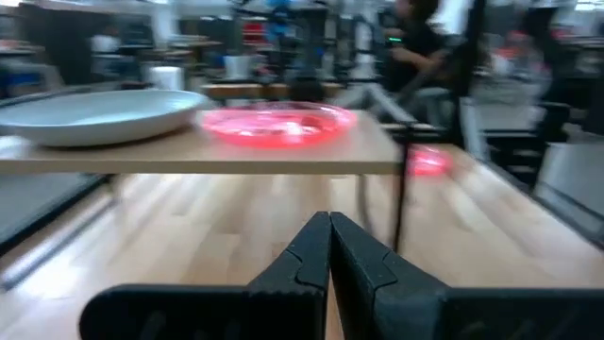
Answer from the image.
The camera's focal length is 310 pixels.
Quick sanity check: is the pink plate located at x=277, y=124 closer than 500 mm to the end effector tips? yes
